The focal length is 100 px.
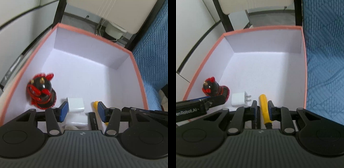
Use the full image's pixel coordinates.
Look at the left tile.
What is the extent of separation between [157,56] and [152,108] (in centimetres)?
25.8

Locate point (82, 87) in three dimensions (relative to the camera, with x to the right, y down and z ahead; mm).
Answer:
(-4, 11, 325)

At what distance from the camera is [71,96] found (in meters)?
0.293

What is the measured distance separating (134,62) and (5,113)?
0.392 m

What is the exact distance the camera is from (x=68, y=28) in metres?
0.293

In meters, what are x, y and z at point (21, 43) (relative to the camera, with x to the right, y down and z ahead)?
(-0.300, -0.193, 0.366)

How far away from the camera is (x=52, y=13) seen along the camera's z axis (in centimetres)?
50.4

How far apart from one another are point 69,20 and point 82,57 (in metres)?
1.428

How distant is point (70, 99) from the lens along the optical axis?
0.843 feet

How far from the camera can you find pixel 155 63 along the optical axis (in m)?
0.371

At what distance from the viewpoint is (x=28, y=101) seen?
226 millimetres

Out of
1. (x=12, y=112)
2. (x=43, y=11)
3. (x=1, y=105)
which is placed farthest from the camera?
(x=43, y=11)

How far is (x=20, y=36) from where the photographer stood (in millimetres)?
333

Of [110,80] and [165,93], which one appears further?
[165,93]

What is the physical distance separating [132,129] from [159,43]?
0.417m

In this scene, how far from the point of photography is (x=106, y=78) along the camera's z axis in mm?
384

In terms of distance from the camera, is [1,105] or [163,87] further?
[163,87]
